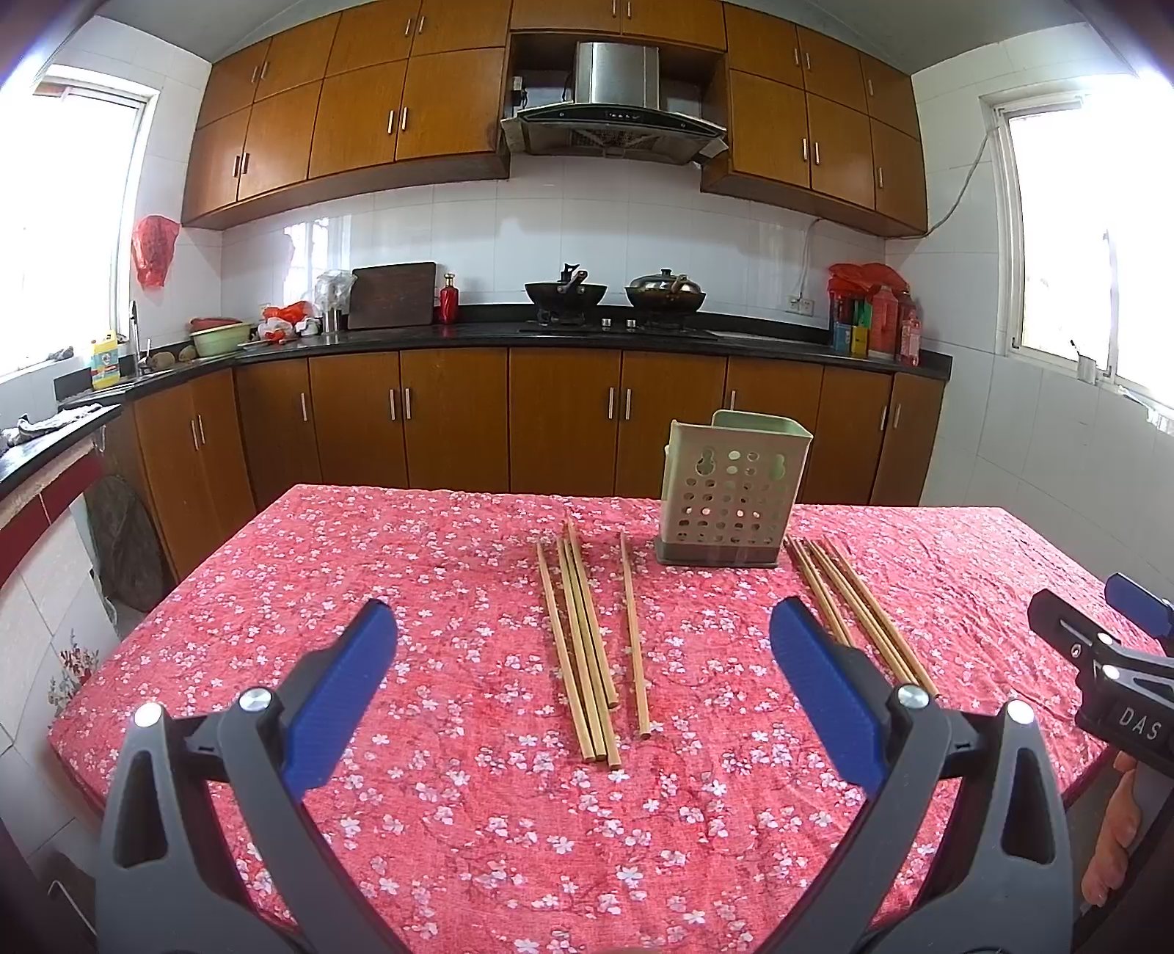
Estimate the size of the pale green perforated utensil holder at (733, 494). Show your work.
Real size ~ 16.1 cm
Edge pixels: (726, 567), (741, 411)
Apparent size = sqrt((741 - 726)**2 + (567 - 411)**2) = 157 px
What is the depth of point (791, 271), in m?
1.948
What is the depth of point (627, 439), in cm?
161.4
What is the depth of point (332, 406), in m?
1.477
